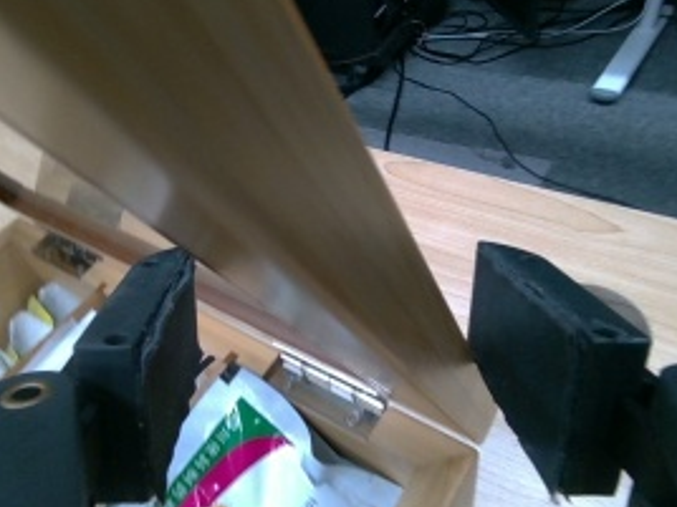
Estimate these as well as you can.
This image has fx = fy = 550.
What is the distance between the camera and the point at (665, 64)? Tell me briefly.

Maybe 1.54 metres.

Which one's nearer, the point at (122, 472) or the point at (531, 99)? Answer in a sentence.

That's the point at (122, 472).

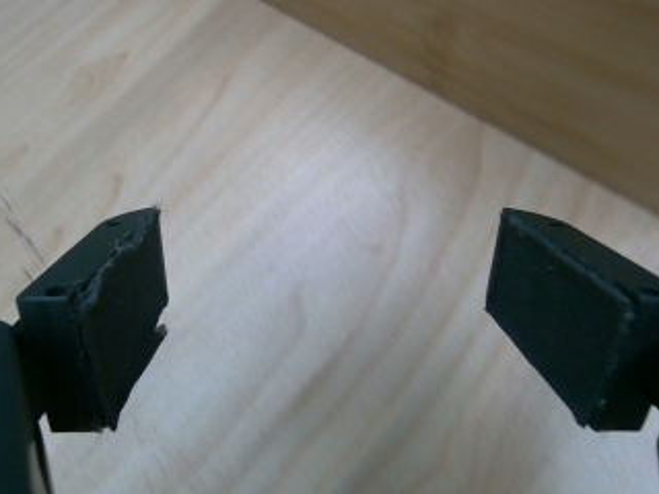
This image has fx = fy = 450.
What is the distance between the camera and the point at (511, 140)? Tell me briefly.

Maybe 0.16 metres.

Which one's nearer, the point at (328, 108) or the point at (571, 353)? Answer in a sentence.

That's the point at (571, 353).

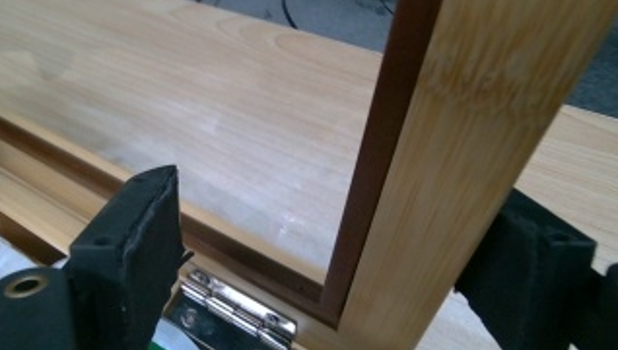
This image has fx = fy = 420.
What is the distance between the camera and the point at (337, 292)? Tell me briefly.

Maybe 0.10 metres.

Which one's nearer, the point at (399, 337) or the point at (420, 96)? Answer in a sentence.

That's the point at (420, 96).

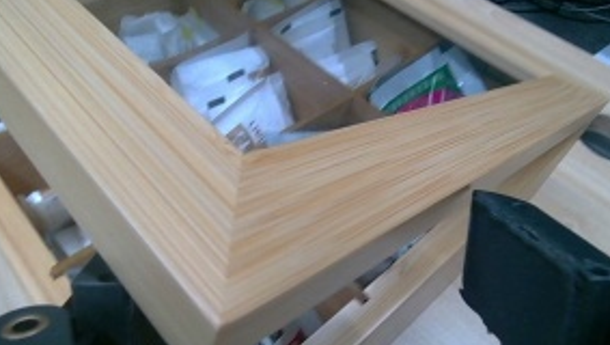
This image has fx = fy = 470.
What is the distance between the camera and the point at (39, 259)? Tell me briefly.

Maybe 0.15 metres.

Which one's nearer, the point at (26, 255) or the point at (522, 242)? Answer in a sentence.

That's the point at (522, 242).

